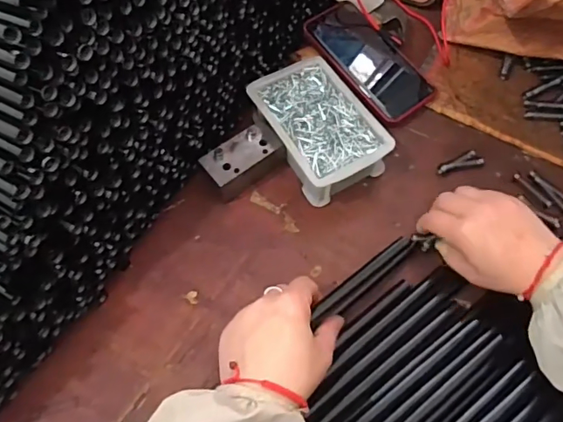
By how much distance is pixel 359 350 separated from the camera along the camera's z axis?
0.436 meters

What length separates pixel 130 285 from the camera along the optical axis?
47.8 centimetres

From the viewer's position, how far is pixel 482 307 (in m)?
0.453

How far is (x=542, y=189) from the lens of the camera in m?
0.496

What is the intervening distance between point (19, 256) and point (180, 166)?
6.06 inches

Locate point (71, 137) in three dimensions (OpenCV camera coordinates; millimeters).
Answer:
(-150, -56, 365)

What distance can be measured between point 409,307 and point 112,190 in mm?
279

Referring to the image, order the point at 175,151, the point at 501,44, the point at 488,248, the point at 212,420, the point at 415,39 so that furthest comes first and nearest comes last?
the point at 415,39 → the point at 501,44 → the point at 175,151 → the point at 488,248 → the point at 212,420

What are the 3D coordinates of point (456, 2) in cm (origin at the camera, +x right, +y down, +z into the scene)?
(23.5, -28.1, 61.2)

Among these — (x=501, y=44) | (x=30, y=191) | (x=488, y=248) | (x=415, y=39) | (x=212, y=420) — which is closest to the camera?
(x=212, y=420)

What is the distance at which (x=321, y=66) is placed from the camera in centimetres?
52.7

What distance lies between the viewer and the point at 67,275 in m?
0.418

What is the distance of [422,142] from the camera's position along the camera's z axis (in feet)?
1.752

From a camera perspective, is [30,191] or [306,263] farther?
[306,263]

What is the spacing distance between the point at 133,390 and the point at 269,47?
35.7 centimetres

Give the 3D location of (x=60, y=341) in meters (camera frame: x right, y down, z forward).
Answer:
(-0.185, 0.106, 0.455)

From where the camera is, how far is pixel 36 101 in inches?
13.36

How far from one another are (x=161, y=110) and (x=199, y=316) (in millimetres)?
184

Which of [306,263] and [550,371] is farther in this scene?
[306,263]

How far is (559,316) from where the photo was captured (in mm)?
354

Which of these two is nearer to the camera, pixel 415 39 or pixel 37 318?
pixel 37 318

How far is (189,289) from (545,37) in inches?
18.74

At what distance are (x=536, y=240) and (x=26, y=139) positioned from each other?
38.8 centimetres
